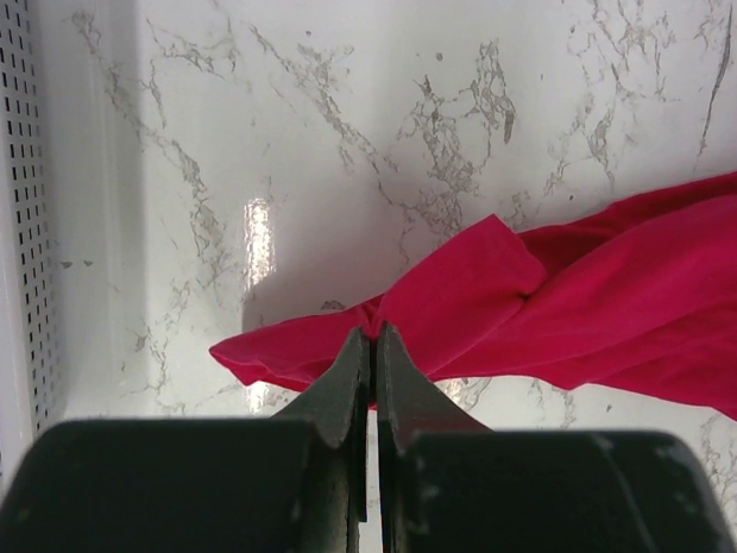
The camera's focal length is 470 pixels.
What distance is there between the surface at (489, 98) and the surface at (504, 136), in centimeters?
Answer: Somewhere around 2.6 centimeters.
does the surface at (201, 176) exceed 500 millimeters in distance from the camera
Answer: no
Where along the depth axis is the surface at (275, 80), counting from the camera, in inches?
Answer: The depth is 11.0 inches.
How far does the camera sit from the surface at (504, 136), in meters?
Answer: 0.296 meters, roughly.
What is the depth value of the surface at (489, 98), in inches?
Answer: It's about 11.4 inches away.
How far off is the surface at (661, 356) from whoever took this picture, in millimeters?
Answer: 314 millimeters, roughly.
